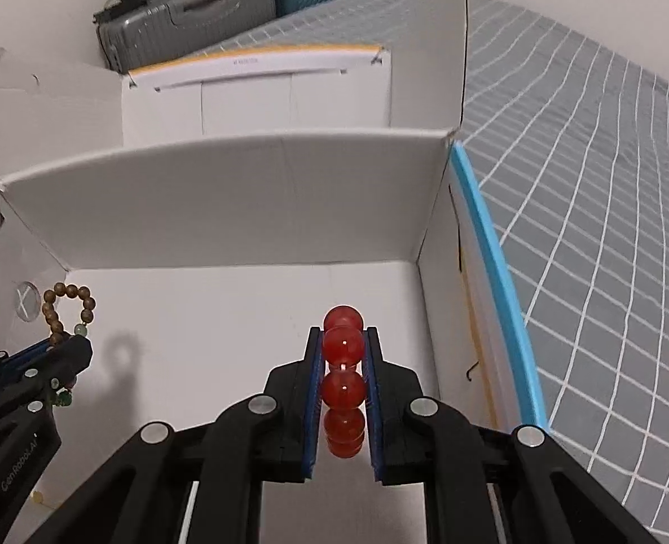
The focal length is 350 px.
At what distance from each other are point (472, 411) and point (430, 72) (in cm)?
21.6

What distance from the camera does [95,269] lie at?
26.4 cm

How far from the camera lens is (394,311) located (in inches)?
9.66

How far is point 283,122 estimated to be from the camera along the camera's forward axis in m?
0.371

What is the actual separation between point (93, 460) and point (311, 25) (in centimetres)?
84.6

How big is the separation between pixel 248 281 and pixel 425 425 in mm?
209

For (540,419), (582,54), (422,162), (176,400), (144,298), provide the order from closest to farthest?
(540,419) → (422,162) → (176,400) → (144,298) → (582,54)

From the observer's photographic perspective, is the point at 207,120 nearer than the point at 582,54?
Yes

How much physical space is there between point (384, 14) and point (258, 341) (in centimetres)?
85.0

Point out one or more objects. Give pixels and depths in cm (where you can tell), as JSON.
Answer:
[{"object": "grey checked cover", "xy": [619, 157], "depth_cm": 39.5}, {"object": "red bead bracelet", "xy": [343, 382]}]

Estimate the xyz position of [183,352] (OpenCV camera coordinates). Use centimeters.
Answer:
(-10.8, 5.9, 22.7)

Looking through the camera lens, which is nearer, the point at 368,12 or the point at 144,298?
the point at 144,298

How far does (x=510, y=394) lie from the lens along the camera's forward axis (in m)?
0.112

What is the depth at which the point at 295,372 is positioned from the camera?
0.303 feet

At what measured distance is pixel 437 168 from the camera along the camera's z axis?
18.6 centimetres

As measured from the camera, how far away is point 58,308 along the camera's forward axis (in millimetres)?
243

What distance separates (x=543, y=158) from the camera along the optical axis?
0.375 meters

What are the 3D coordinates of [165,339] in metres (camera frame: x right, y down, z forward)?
(-0.125, 0.051, 0.233)
